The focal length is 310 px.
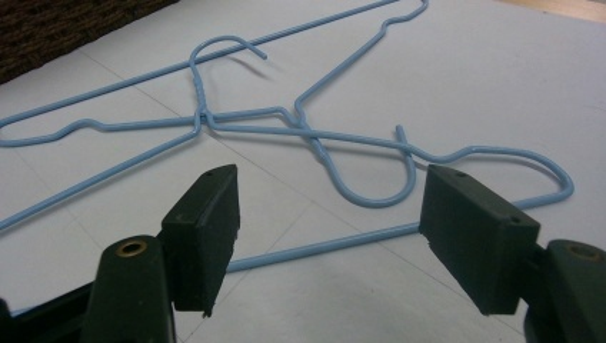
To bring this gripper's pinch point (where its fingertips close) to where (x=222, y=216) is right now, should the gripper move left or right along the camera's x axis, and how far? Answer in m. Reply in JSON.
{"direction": "left", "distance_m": 0.030}

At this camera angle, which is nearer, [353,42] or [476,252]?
[476,252]

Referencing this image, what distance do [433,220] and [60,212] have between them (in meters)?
0.202

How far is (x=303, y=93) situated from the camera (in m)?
0.231

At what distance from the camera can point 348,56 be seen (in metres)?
0.264

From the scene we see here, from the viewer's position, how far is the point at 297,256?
15.6cm

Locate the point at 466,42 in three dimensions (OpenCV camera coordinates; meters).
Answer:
(0.143, -0.112, 0.269)

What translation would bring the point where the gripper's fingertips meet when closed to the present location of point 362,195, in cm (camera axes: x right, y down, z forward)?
(2.5, 0.7, 6.5)

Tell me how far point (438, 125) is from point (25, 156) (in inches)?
11.11

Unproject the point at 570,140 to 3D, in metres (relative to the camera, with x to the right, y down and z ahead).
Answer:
(0.169, -0.019, 0.194)

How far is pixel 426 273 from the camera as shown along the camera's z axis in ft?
0.486

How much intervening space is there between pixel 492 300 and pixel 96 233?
0.613ft

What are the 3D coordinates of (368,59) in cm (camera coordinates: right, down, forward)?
(5.5, -9.3, 25.9)

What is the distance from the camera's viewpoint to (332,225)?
6.57 inches

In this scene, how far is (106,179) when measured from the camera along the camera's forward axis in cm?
19.5

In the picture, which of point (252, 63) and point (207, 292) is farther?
point (252, 63)

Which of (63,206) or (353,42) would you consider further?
(353,42)

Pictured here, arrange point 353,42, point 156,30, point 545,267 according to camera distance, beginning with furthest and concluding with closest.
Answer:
1. point 156,30
2. point 353,42
3. point 545,267

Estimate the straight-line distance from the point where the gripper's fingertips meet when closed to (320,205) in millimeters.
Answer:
64

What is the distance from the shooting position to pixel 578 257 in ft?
0.205

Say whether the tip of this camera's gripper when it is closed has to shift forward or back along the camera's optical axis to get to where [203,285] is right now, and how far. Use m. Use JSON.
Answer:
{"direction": "back", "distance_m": 0.043}

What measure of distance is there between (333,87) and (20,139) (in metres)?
0.231

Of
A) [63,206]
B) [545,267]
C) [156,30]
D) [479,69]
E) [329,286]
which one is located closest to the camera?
[545,267]

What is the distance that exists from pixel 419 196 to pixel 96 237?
7.10 inches

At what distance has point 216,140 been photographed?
0.211 m

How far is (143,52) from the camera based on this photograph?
0.937ft
